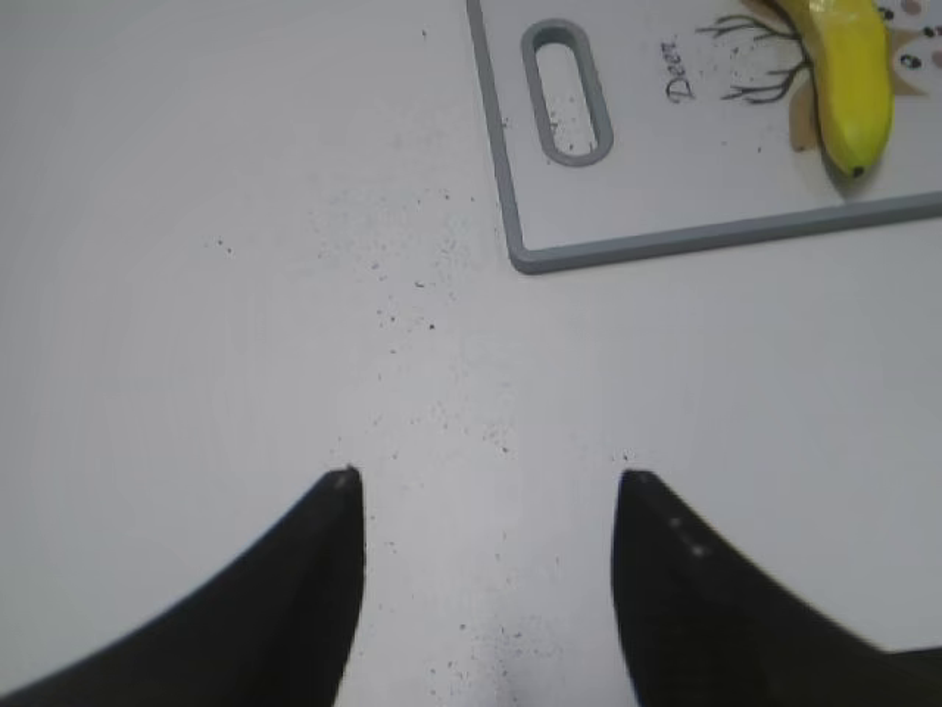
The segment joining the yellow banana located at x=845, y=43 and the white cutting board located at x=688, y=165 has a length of 100 millimetres.
